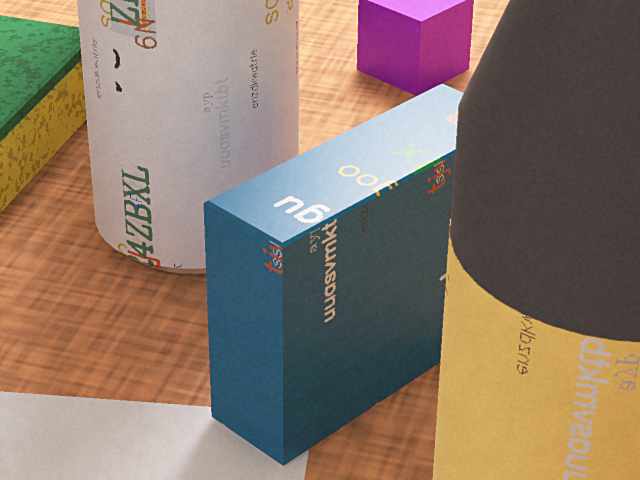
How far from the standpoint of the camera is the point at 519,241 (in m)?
0.245

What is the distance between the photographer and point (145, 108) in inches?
16.74

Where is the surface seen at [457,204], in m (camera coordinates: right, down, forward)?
(0.023, -0.006, 0.260)

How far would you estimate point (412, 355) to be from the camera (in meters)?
0.413

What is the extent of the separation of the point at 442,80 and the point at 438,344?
16.7 centimetres

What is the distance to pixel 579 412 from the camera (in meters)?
0.255

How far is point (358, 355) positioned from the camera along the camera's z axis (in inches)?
15.49

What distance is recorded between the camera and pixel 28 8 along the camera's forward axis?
0.613 metres

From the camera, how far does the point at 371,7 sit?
55.3 cm

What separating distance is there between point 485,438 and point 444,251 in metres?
0.137

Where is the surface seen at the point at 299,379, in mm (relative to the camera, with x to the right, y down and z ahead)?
(-5, 34, 379)

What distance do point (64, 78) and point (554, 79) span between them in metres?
0.307

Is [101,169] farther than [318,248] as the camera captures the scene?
Yes

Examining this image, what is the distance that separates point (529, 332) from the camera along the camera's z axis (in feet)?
0.825

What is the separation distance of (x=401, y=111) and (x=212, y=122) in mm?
55

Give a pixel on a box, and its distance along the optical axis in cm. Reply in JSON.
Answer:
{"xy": [331, 277], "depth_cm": 37.1}

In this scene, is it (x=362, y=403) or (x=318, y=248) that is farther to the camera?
(x=362, y=403)

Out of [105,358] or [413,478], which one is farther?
[105,358]
